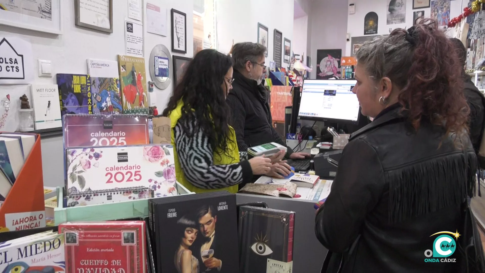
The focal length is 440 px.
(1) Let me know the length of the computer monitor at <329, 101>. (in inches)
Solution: 19.1 inches
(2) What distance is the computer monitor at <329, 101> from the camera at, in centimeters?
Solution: 358.6 centimeters
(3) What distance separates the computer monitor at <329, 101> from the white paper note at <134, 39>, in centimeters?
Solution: 160.9 centimeters
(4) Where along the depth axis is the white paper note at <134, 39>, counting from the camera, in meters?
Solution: 3.197 meters
